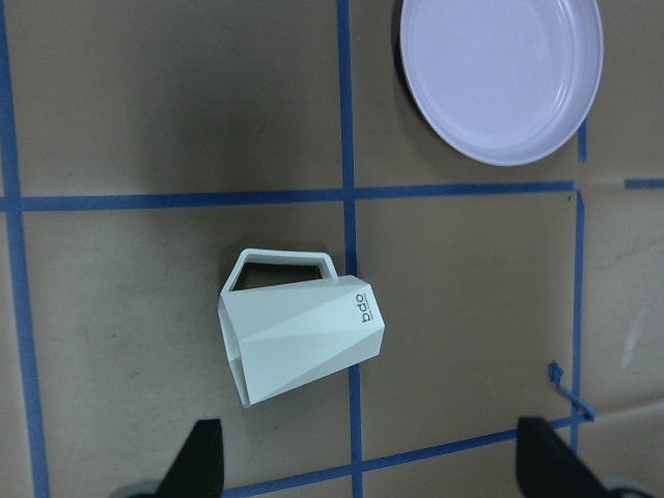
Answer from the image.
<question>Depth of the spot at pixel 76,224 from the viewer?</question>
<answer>33.2 centimeters</answer>
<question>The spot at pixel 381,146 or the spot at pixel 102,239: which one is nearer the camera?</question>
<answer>the spot at pixel 102,239</answer>
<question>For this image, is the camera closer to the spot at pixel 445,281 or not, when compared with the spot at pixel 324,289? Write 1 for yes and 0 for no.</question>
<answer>0</answer>
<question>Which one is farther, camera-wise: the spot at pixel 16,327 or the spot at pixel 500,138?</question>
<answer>the spot at pixel 500,138</answer>
